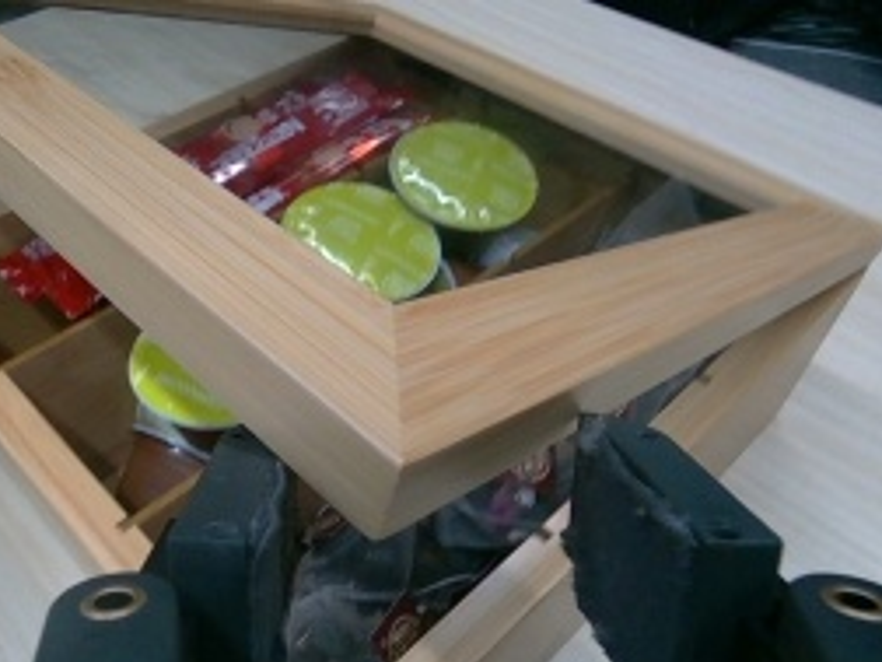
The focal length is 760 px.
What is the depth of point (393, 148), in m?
0.274
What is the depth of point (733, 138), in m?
0.421
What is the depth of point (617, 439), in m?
0.090
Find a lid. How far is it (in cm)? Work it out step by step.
Position in the image: (467, 183)
Endpoints: (393, 176), (537, 176)
Apparent size = 537 - 393 = 144 px
True size ≈ 5.3 cm
Distance from the camera = focal length × true size / apparent size = 760 × 5.3 / 144 = 28.0 cm
